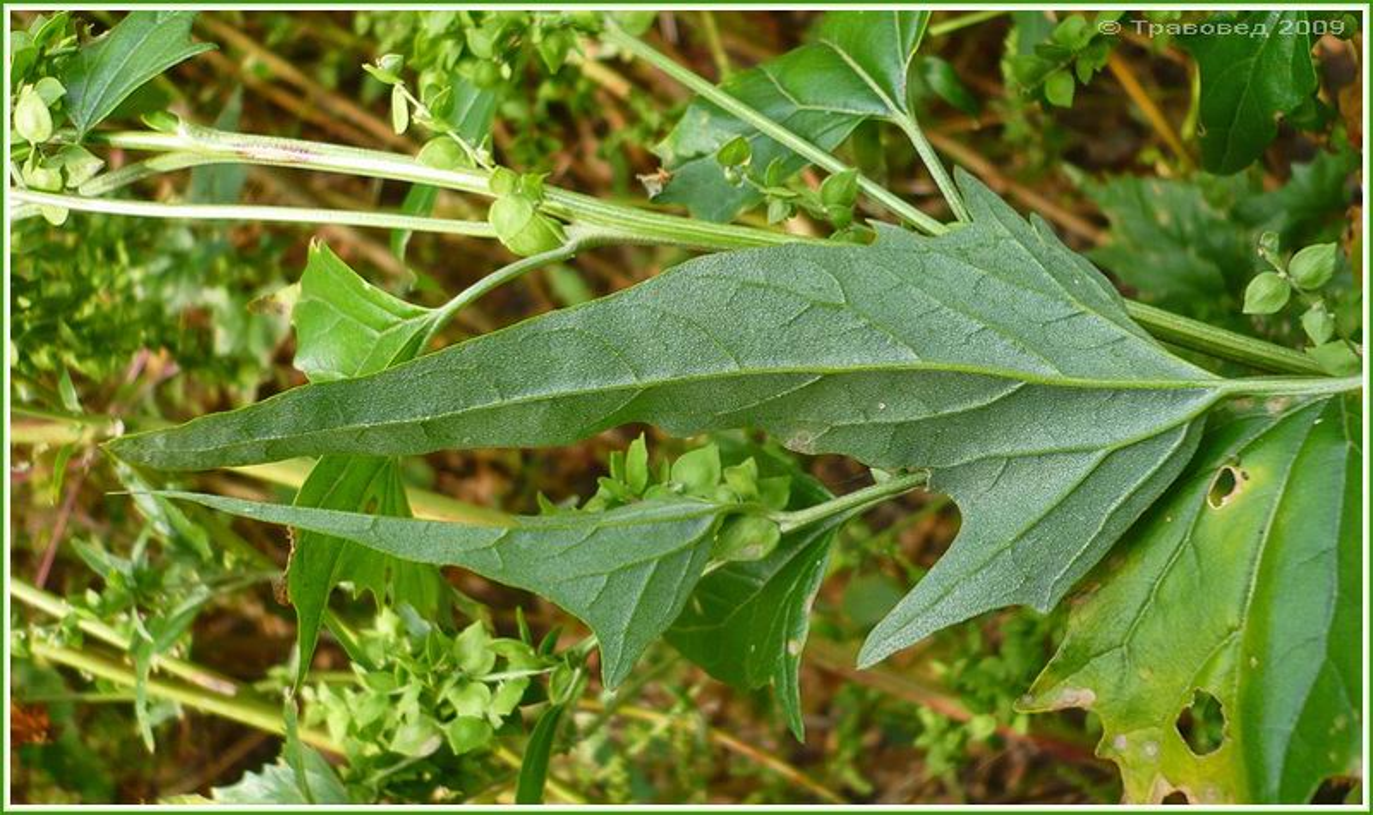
Tell me the width of the green plant stem at <632, 222> in the real world.
=> The green plant stem at <632, 222> has a width of 0.3 centimeters.
Tell me the actual length of the leaf midrib at <757, 371>.
=> Lengthwise, the leaf midrib at <757, 371> comes in at around 10.2 centimeters.
distance from the yellowing leaf at <1231, 618> to the green plant stem at <632, 222>?
=> The real-world distance between the yellowing leaf at <1231, 618> and the green plant stem at <632, 222> is approximately 7.3 centimeters.
